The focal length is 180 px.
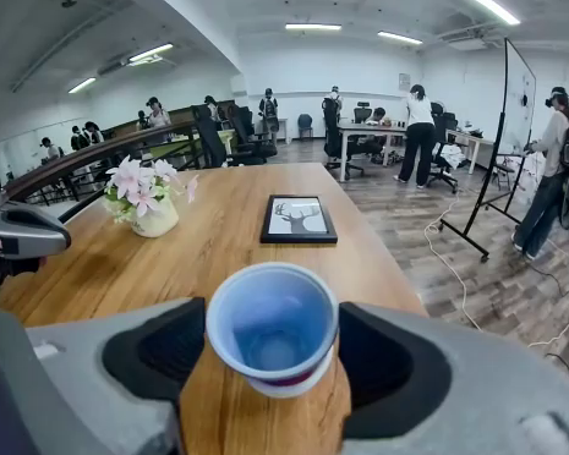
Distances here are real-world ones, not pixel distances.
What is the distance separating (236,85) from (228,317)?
18.766 ft

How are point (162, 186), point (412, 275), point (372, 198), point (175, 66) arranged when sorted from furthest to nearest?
point (175, 66) > point (372, 198) > point (412, 275) > point (162, 186)

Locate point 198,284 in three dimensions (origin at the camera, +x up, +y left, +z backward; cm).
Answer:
(-9.8, 14.1, -28.5)

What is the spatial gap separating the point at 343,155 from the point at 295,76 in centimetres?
360.3

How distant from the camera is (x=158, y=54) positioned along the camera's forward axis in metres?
2.946

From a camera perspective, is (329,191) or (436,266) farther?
(436,266)

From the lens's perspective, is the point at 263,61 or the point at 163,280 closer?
the point at 163,280

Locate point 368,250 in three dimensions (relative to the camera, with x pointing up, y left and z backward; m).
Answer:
(-0.046, -0.166, -0.351)

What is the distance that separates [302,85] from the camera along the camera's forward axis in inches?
168.18

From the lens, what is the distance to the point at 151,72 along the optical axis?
11.082ft

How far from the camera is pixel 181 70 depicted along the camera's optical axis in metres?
3.564

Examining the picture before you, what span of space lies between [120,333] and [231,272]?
0.902 feet

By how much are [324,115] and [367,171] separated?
1199 mm

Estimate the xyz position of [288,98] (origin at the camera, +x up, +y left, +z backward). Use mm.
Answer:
(3619, -160, -4483)

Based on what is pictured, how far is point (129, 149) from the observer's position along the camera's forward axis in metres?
0.858

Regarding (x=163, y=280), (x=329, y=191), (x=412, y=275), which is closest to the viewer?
(x=163, y=280)

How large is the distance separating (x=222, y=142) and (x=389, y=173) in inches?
107.75

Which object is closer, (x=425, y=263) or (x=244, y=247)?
(x=244, y=247)

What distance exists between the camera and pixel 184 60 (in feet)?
11.217

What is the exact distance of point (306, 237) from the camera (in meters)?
0.369

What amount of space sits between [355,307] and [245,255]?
28.7 cm

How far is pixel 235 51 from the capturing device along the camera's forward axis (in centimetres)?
318.5

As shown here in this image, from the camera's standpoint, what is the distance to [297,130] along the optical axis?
502.8cm
